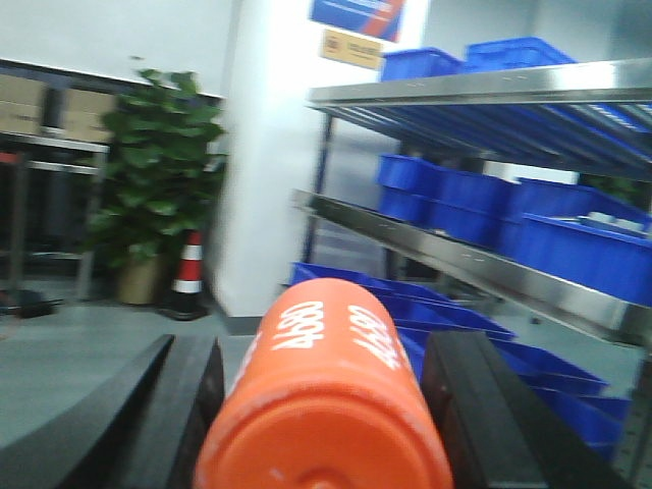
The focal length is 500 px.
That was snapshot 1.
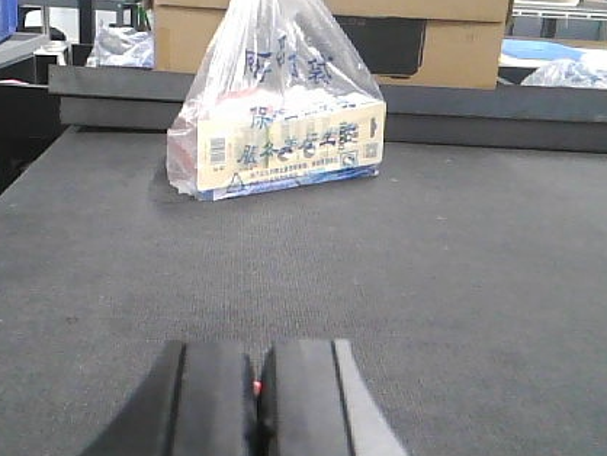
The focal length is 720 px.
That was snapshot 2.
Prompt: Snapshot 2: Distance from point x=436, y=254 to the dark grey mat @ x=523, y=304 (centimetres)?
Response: 9.0 centimetres

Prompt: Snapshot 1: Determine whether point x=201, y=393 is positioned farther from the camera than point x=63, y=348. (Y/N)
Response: N

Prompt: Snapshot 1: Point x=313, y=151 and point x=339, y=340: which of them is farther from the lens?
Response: point x=313, y=151

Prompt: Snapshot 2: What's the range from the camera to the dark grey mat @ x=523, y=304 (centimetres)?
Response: 54.0 centimetres

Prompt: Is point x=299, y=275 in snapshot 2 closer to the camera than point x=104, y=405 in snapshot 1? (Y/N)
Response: N

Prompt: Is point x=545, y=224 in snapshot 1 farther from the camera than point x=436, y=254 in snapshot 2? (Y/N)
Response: Y

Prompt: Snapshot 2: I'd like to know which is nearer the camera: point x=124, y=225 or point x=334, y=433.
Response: point x=334, y=433

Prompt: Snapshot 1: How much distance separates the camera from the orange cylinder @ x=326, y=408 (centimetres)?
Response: 8.0 centimetres

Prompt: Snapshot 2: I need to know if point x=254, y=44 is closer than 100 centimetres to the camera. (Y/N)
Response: Y

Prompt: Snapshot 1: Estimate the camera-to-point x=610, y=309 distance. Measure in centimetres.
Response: 104.6 centimetres

